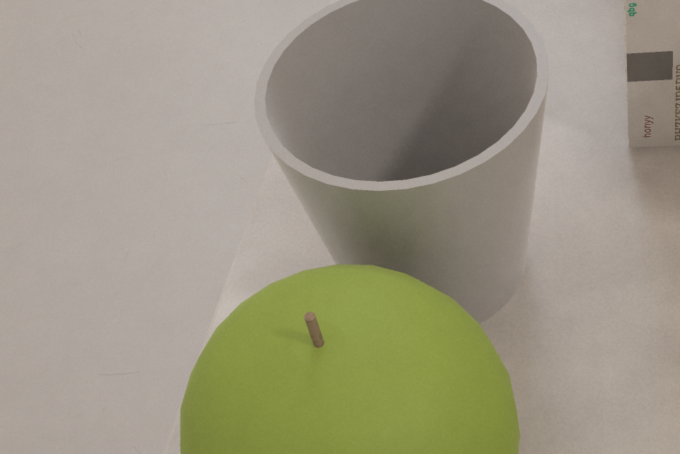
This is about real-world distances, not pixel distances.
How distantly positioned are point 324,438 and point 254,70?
145.0cm

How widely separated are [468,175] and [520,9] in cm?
16.6

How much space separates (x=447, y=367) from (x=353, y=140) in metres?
0.11

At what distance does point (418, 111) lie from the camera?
383 mm

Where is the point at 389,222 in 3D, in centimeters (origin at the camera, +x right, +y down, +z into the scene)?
(1.2, -0.1, 32.2)

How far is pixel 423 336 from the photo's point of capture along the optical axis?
28.8 cm

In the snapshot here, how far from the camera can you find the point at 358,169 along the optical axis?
38.8 cm

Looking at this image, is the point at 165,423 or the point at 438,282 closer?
the point at 438,282

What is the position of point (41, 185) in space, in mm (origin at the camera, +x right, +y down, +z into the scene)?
(-380, -53, 1631)

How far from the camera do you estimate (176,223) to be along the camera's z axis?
1544 millimetres

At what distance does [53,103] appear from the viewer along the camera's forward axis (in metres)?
1.73

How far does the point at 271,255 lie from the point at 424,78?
7.6 cm

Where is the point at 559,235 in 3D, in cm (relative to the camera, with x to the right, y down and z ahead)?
(6.7, 0.2, 39.0)

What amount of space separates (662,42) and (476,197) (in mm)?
91

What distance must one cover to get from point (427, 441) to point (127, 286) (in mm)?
1245

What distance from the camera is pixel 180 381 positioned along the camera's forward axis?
1391 millimetres

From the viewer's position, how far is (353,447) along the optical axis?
273mm

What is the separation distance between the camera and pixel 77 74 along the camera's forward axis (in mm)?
1760

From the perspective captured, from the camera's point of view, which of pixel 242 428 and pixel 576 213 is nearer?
pixel 242 428

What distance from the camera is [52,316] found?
4.873 ft

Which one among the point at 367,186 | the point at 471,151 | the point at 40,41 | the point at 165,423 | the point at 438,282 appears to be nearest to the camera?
the point at 367,186

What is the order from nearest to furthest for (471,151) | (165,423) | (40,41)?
1. (471,151)
2. (165,423)
3. (40,41)

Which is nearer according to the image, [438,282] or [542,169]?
[438,282]
